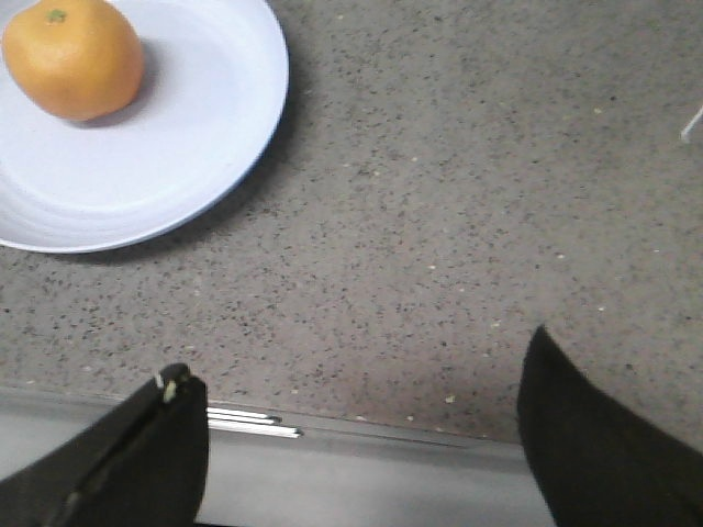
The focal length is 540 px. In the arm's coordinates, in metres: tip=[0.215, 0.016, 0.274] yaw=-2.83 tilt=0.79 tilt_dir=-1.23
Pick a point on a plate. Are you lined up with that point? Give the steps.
Plate: at (111, 181)
Where the gripper would land, going straight down: (373, 455)
Offset right in the picture ≈ -0.152 m
Offset up in the picture ≈ 0.157 m
Picture right, in the arm's axes = (cos(yaw), sin(yaw)) = (cos(-2.83), sin(-2.83)) = (-0.952, -0.307)
Picture up, in the arm's axes = (-sin(yaw), cos(yaw)) = (0.307, -0.952)
Move = offset right · picture right + offset up · picture up = -0.152 · (-0.952, -0.307) + 0.157 · (0.307, -0.952) = (0.193, -0.103) m
Goal = tip + move = (0.215, 0.016) + (0.193, -0.103) = (0.408, -0.087) m
Distance to move = √(0.193² + (-0.103)²) = 0.219 m
Lined up (within 0.02 m)? 0.219 ≥ 0.02, so no
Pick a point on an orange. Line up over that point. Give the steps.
Orange: at (71, 52)
Where the gripper would land, going straight down: (373, 455)
Offset right in the picture ≈ -0.154 m
Offset up in the picture ≈ 0.202 m
Picture right, in the arm's axes = (cos(yaw), sin(yaw)) = (cos(-2.83), sin(-2.83)) = (-0.952, -0.307)
Picture up, in the arm's axes = (-sin(yaw), cos(yaw)) = (0.307, -0.952)
Move = offset right · picture right + offset up · picture up = -0.154 · (-0.952, -0.307) + 0.202 · (0.307, -0.952) = (0.209, -0.145) m
Goal = tip + move = (0.215, 0.016) + (0.209, -0.145) = (0.424, -0.129) m
Distance to move = √(0.209² + (-0.145)²) = 0.254 m
Already lined up (within 0.02 m)? 0.254 ≥ 0.02, so no
